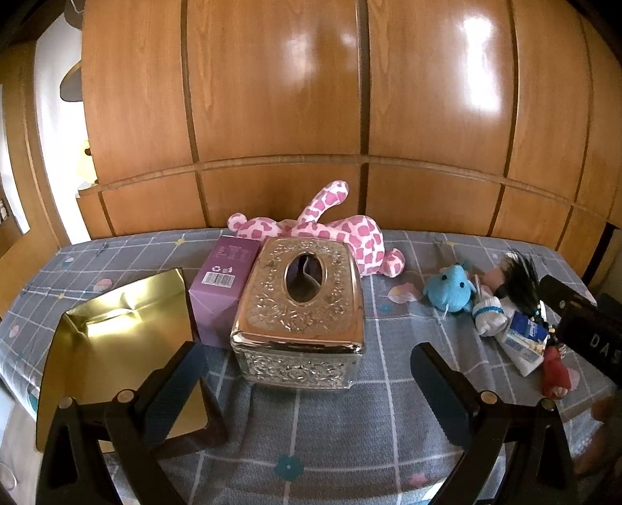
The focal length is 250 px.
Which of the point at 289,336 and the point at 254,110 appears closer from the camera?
the point at 289,336

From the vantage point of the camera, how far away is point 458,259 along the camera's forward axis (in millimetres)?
477

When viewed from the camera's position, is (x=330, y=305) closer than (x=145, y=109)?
Yes

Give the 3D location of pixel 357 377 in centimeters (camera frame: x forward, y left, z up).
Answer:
(27.1, -5.7, -15.0)

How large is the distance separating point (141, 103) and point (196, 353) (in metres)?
0.663

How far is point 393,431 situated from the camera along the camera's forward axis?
20.6cm

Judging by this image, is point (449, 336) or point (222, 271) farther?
point (449, 336)

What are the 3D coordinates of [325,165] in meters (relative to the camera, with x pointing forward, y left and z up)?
(0.534, -0.034, 0.195)

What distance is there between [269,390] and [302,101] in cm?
51.9

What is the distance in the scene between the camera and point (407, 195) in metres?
0.559

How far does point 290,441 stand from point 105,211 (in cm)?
84.4

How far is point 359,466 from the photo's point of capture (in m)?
0.174

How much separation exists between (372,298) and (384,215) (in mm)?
274

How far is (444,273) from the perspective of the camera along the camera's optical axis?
0.357 m

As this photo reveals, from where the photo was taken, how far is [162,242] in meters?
0.553

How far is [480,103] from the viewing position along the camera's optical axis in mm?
408

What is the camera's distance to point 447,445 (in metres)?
0.179
